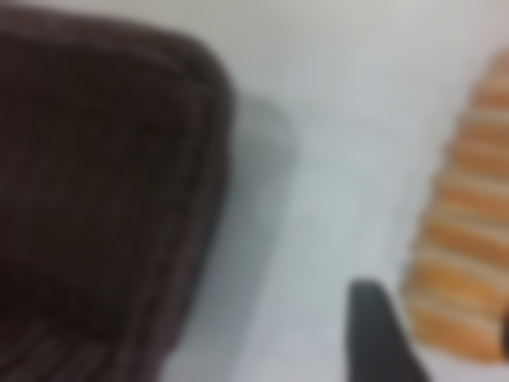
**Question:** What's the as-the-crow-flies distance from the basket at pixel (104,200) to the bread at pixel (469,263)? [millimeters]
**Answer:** Looks like 211 millimetres.

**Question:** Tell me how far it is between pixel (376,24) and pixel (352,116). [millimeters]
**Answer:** That's roughly 57 millimetres.

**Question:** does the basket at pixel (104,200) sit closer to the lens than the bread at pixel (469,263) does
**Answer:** nope

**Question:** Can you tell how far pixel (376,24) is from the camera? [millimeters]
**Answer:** Around 286 millimetres.

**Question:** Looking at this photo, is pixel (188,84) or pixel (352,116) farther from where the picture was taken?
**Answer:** Pixel (352,116), by depth.

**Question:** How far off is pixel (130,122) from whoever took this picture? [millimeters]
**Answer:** That's 307 millimetres.

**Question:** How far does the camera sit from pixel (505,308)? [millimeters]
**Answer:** Its depth is about 207 millimetres.

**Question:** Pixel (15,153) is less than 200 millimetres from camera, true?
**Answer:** nope

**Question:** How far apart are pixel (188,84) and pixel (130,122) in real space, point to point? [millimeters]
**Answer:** Somewhere around 111 millimetres.

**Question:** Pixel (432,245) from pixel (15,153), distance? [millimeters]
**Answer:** About 270 millimetres apart.

